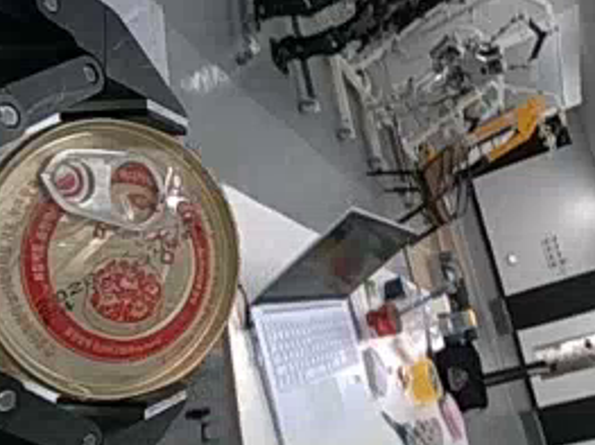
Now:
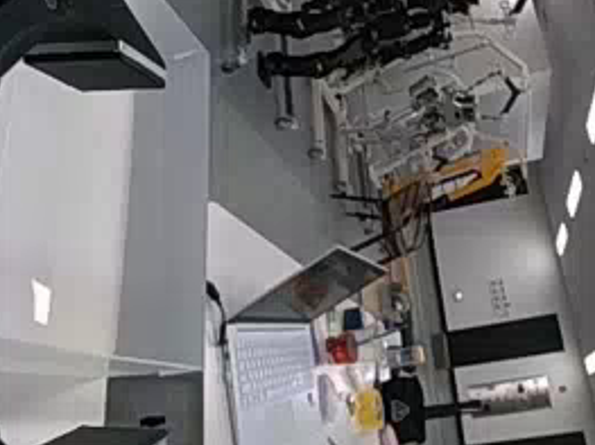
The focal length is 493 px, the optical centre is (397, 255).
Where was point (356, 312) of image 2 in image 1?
[397, 283]
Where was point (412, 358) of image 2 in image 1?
[464, 323]
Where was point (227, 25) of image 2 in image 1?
[234, 17]
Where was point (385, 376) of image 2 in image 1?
[438, 344]
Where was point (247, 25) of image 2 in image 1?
[255, 13]
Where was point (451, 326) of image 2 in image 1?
[508, 290]
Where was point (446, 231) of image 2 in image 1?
[490, 194]
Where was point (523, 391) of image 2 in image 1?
[592, 347]
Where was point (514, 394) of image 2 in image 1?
[582, 350]
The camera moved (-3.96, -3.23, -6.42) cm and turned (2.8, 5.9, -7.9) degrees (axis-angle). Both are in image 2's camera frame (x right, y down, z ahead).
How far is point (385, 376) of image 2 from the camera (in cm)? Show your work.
In image 1: (438, 344)
Lens distortion: small
Corrected for the turn = (438, 344) rotated by (-2.8, -5.9, 7.9) degrees = (373, 370)
Disparity in x = 373 - 385 = -12 px
Pixels from centre = 373 - 397 = -24 px
Depth = (focal length * move right - pixels from centre * move ahead) / disparity = (493 * (-3.96) - (-24) * (-6.42)) / (-12) = (-1952.28 - 154.08) / (-12) = -2106.36 / (-12) = 175.5 cm
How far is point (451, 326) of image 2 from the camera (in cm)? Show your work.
In image 1: (508, 290)
Lens distortion: small
Corrected for the turn = (508, 290) rotated by (-2.8, -5.9, 7.9) degrees = (449, 325)
Disparity in x = 449 - 451 = -2 px, too small to triangulate
Estimated depth ≈ 814.3 cm
